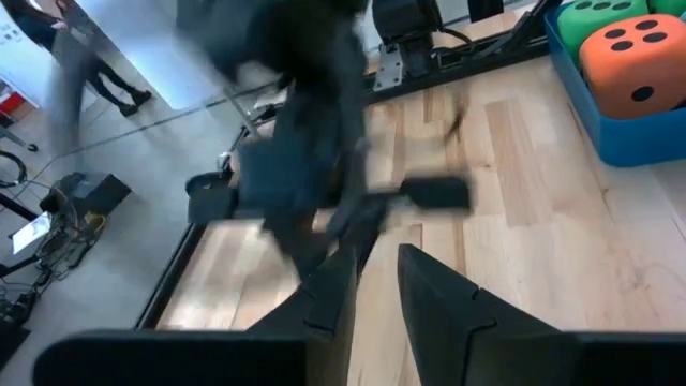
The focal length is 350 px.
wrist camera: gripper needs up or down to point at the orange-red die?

Up.

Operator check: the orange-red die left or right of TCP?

Right.

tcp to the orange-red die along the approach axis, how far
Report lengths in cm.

25.7 cm.

